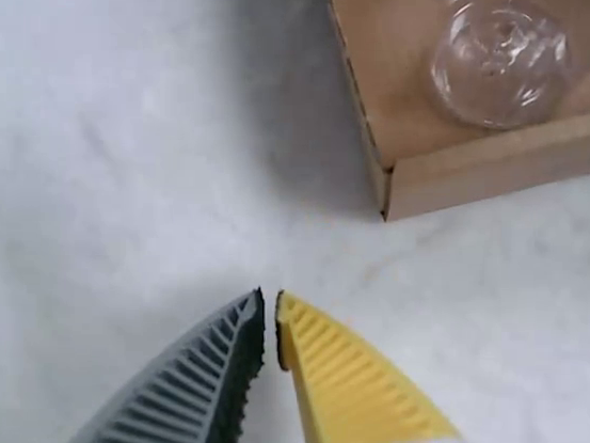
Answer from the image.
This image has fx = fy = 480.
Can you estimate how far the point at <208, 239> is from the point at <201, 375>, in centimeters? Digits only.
8.1
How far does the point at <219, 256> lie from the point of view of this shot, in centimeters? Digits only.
17.3
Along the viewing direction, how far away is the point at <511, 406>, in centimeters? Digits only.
14.7
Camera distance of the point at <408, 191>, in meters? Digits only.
0.140
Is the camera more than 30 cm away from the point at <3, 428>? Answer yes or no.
No
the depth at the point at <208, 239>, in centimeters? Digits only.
17.5
